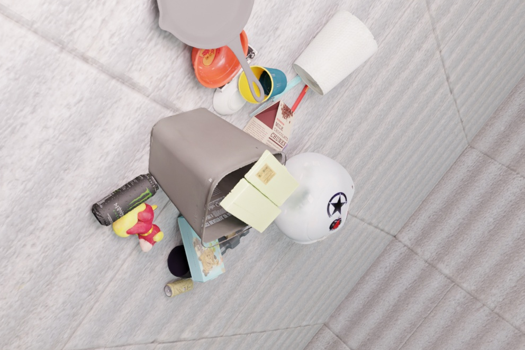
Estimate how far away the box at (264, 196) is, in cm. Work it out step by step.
Opposite edges: (284, 165), (238, 219)
Physical span ≈ 13.8 cm
Span in the image = √((284 - 238)² + (219 - 165)²) = 71 px
Focal length ≈ 490 px
Distance = focal length × physical span / span in the image = 490 × 13.8 / 71 = 95.2 cm
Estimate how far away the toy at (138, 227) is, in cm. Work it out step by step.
Opposite edges: (115, 233), (156, 205)
Physical span ≈ 11.2 cm
Span in the image = √((156 - 115)² + (233 - 205)²) = 50 px
Distance = focal length × physical span / span in the image = 490 × 11.2 / 50 = 109.8 cm
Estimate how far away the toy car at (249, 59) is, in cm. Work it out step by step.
Opposite edges: (254, 48), (221, 91)
Physical span ≈ 11.2 cm
Span in the image = √((254 - 221)² + (91 - 48)²) = 54 px
Distance = focal length × physical span / span in the image = 490 × 11.2 / 54 = 101.6 cm
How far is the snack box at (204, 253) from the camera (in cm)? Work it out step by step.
Opposite edges: (181, 216), (198, 282)
Physical span ≈ 17.1 cm
Span in the image = √((198 - 181)² + (282 - 216)²) = 68 px
Distance = focal length × physical span / span in the image = 490 × 17.1 / 68 = 123.2 cm
